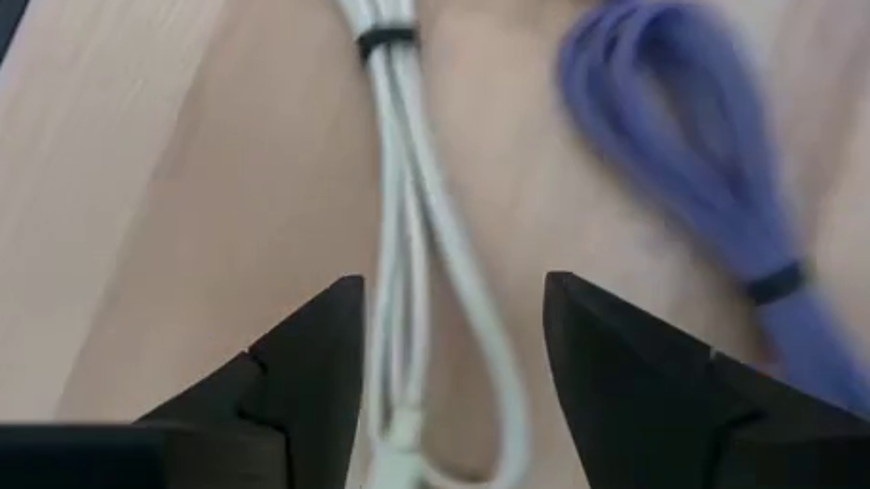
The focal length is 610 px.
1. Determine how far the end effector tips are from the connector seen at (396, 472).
0.040 meters in a straight line.
